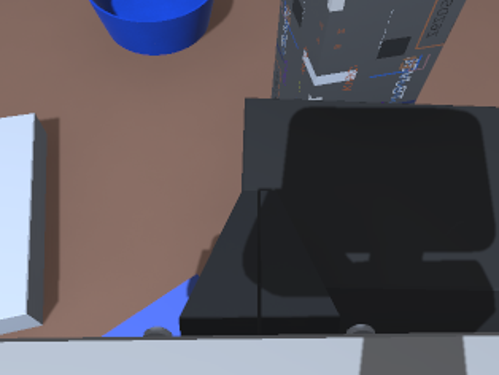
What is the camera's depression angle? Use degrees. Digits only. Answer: 61
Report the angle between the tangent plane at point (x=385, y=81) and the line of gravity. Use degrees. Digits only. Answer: 0
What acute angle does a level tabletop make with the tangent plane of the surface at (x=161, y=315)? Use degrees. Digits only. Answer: 0
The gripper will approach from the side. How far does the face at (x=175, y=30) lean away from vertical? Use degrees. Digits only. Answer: 11
